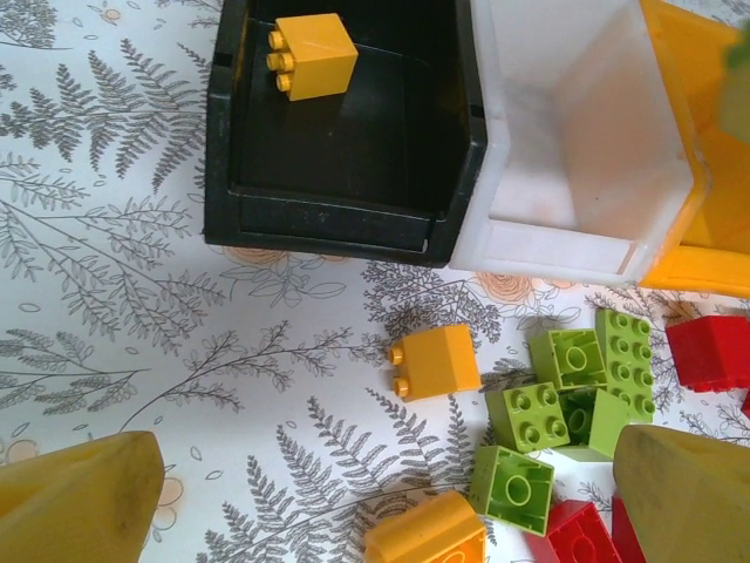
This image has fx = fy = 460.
Operator: For horizontal alignment with the stationary gripper, must the black bin at [340, 221] be moved to the left? Yes or no?
Robot: no
Operator: Looking at this image, is the gripper to the left of the orange-yellow brick at [434, 363]? Yes or no?
Robot: yes
Operator: To put the black bin at [340, 221] at the orange-yellow brick at [434, 363], which way in the frame must it move? Answer with up or down.
Robot: down
